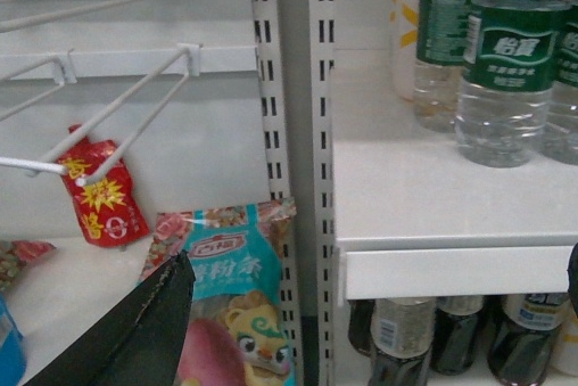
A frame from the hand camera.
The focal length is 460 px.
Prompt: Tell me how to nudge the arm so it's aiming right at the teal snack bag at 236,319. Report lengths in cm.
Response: 11.3 left, 30.3 down

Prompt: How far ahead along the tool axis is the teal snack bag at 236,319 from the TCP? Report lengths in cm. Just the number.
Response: 25.2

